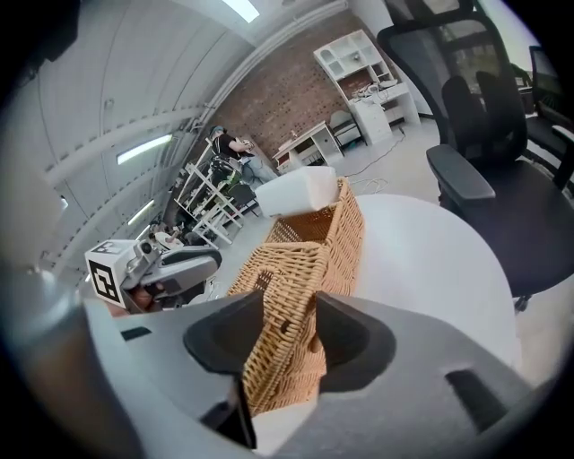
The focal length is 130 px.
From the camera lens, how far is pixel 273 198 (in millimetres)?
192

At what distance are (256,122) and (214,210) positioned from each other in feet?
7.327

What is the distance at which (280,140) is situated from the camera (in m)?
2.838

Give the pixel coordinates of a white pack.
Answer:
(296, 194)

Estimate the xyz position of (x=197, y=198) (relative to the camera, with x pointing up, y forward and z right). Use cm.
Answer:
(92.5, 417.1, -318.3)

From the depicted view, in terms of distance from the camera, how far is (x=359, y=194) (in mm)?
1354

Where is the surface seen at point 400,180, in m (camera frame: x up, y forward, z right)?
(0.439, 1.077, 1.108)

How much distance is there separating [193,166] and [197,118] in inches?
48.28

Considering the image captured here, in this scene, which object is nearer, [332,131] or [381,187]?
[381,187]

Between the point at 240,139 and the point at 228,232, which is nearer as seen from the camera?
the point at 240,139

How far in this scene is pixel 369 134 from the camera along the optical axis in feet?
6.117

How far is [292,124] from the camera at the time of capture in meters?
2.538

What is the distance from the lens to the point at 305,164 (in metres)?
3.039

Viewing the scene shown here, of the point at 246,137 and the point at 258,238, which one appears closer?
the point at 258,238

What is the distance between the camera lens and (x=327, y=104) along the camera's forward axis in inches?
83.55

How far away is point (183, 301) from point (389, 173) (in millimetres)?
1829

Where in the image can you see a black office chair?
(484,153)

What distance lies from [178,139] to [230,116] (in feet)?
4.580

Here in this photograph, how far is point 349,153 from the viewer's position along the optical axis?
230.9 cm
